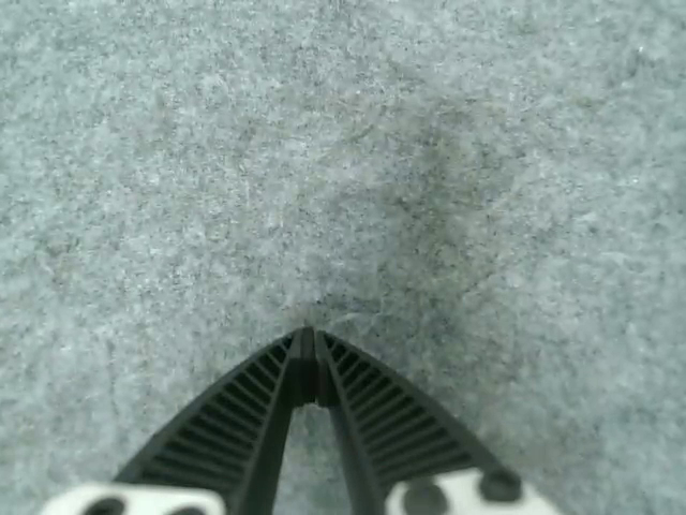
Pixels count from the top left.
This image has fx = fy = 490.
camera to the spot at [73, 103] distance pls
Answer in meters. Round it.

It's roughly 0.15 meters from the lens.

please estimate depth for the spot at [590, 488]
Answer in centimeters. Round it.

About 14 centimeters from the camera.

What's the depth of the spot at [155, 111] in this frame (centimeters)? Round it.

Depth: 15 centimeters.

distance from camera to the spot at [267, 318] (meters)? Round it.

Its depth is about 0.15 meters.

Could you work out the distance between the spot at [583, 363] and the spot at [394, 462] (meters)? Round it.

About 0.09 meters apart.

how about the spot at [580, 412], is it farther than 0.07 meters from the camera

Yes.

